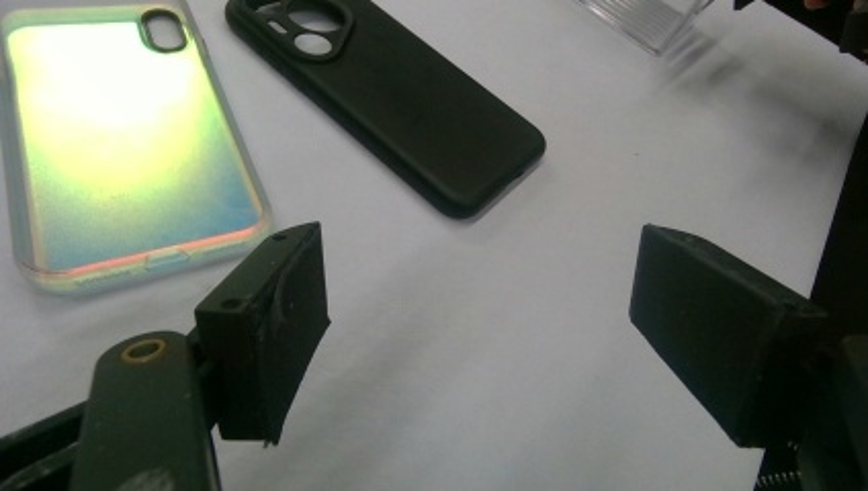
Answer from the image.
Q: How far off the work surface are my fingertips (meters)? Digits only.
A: 0.060
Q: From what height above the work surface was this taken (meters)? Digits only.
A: 0.148
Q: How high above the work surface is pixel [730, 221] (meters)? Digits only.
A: 0.000
